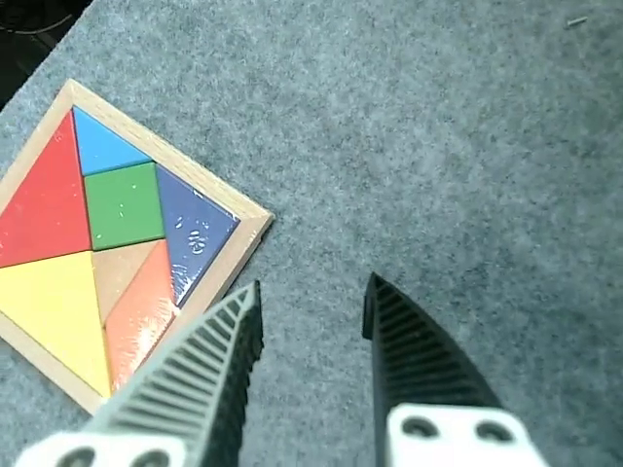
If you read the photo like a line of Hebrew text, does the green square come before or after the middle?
after
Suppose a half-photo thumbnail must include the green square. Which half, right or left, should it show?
left
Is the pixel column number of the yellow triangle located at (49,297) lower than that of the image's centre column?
yes
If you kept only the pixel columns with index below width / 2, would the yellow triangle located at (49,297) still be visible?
yes
